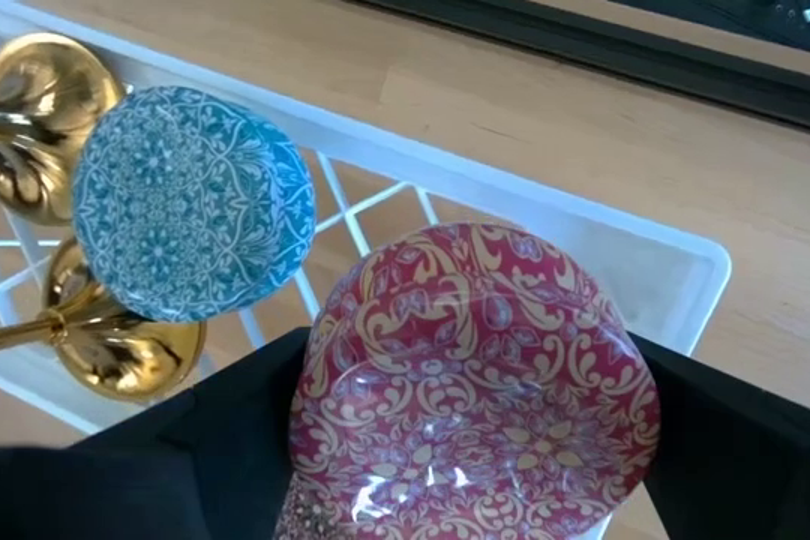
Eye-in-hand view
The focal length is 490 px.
If the red patterned cup @ (474, 392) were nudged slightly to the right from the camera's view, would the red patterned cup @ (474, 392) and the blue patterned round cup @ (189, 203) end up further apart or closer together?
Answer: further apart
Would a leftward sideways sweep of the gripper, in the camera's view, be the direction that could clip the gold bases @ (108, 353)?
Answer: yes
Would the gold bases @ (108, 353) have to move leftward in the picture to reach its centre?
Answer: no
Suppose the image is rotated 180 degrees. Which of the blue patterned round cup @ (189, 203) or the gold bases @ (108, 353) would end up nearer the bottom edge?
Answer: the blue patterned round cup
If the red patterned cup @ (474, 392) tows the blue patterned round cup @ (189, 203) behind it, which way is the pair heading in the image, right or left?
Answer: right
